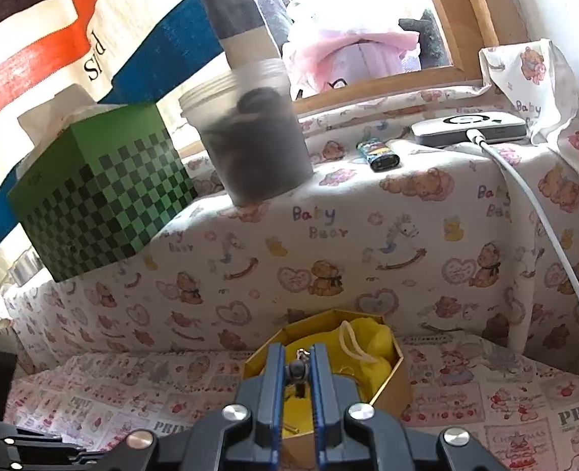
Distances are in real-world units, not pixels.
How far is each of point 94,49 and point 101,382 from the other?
416mm

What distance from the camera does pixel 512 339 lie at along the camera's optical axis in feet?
0.65

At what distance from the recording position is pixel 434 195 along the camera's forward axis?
190mm

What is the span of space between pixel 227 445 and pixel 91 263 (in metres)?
0.28

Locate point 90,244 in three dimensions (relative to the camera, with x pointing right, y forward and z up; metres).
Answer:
(-0.193, 0.258, -0.003)

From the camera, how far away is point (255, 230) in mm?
235

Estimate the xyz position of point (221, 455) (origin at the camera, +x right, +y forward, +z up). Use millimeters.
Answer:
(-16, 57, -50)

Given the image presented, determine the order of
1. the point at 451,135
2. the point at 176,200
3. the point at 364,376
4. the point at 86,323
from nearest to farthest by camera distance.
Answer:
the point at 364,376 → the point at 451,135 → the point at 176,200 → the point at 86,323

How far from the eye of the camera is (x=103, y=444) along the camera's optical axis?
22.3 cm

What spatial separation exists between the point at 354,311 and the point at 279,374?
0.17 m

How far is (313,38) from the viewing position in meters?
0.34

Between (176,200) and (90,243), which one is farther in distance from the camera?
(176,200)

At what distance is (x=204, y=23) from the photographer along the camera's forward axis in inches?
8.30

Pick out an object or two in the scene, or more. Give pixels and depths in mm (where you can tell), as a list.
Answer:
- cable (575, 282)
- small dark charm (299, 374): 111 mm
- lighter (379, 153): 219 mm
- green checkered box (100, 194): 227 mm
- plastic jar (252, 133): 226 mm

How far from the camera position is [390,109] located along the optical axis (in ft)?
0.91

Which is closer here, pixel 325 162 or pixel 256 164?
pixel 256 164

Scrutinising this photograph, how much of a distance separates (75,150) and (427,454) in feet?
0.96

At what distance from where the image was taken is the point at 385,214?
7.97 inches
